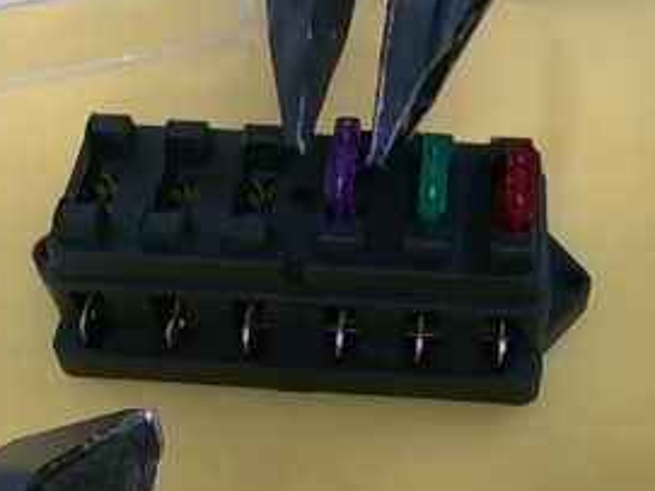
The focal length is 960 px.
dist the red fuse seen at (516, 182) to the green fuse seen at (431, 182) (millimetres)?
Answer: 15
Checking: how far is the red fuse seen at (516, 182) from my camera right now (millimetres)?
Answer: 172
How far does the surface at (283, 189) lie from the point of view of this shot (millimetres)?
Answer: 185
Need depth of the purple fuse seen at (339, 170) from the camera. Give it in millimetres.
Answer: 178
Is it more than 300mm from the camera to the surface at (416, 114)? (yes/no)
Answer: No.
